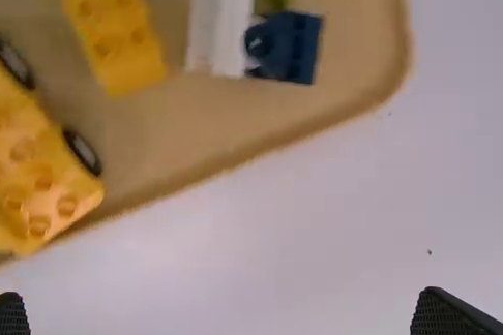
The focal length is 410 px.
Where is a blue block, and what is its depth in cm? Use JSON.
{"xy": [284, 43], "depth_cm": 18.4}
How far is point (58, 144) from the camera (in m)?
0.177
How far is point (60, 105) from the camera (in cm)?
19.8
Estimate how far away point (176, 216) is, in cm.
22.7
